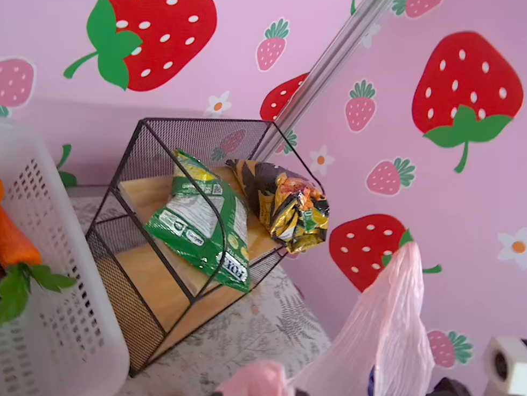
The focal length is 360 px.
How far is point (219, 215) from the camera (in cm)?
39.5
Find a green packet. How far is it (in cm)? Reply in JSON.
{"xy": [184, 224], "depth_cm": 37.9}
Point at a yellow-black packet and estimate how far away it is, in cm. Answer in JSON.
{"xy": [288, 204], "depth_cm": 45.2}
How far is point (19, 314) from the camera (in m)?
0.379
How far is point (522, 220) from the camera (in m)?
0.590
